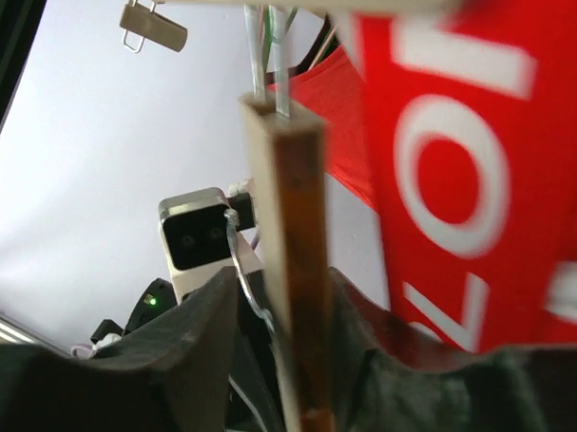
If the gripper swept sideways toward the metal clip at x=143, y=22, which of its sides, left or right, would the gripper reach last, as seen from the camera?
left
With y measured upward from the image's bottom edge, which of the metal hook at x=232, y=216 or the metal clip at x=143, y=22 comes first when sorting by y descending?
the metal clip
